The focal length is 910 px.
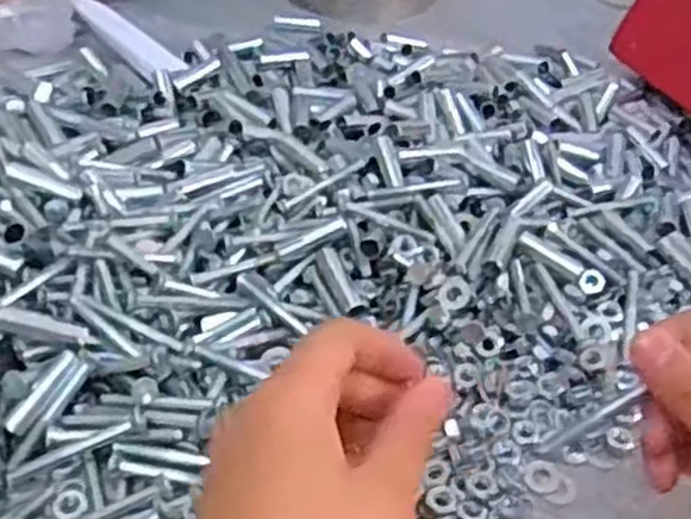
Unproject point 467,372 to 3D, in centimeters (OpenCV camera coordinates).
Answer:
(6.1, 5.4, 44.6)

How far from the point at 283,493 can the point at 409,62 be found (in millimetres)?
464

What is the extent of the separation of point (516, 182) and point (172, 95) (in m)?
0.246

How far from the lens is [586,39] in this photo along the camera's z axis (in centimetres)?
77.5

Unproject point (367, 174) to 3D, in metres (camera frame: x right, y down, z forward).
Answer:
(0.014, -0.050, 0.526)

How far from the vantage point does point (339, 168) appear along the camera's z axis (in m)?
0.533

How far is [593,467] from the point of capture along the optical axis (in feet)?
1.368

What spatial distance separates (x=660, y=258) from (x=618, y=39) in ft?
0.858

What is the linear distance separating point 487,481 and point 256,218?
195mm

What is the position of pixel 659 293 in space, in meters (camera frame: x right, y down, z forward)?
(0.176, 0.019, 0.491)

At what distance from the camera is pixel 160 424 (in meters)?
0.417

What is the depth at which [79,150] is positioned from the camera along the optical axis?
21.90 inches

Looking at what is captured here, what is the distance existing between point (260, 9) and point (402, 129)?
29.4 centimetres

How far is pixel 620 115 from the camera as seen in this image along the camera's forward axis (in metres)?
0.614

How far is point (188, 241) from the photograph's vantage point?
50.2 cm

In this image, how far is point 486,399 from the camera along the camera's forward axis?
1.422ft

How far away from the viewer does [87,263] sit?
46.1cm
